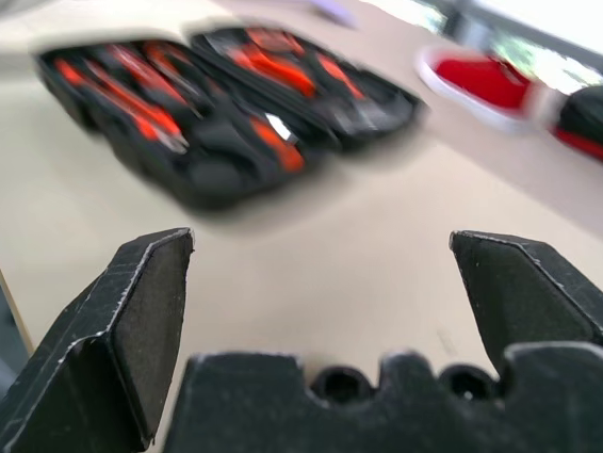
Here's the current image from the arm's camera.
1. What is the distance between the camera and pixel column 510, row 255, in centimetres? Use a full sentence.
The distance from the camera to pixel column 510, row 255 is 7.9 cm.
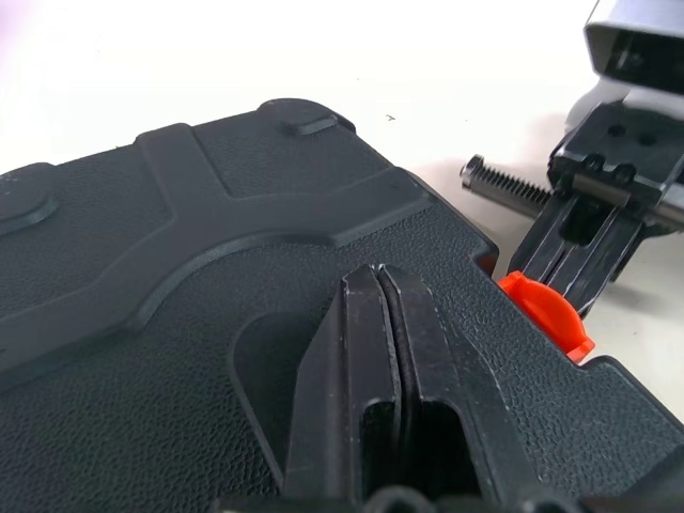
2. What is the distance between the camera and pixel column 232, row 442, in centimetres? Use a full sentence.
The distance from the camera to pixel column 232, row 442 is 7.8 cm.
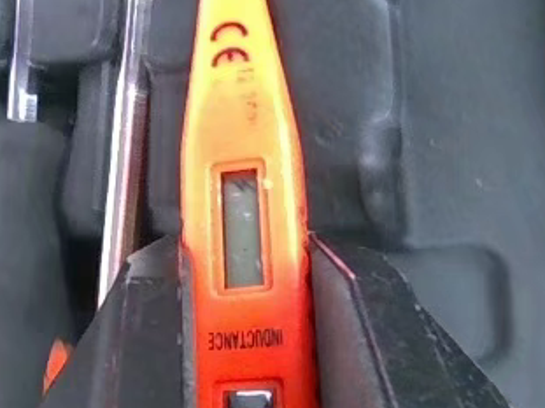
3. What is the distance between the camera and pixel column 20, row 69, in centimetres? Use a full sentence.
The distance from the camera to pixel column 20, row 69 is 12.1 cm.
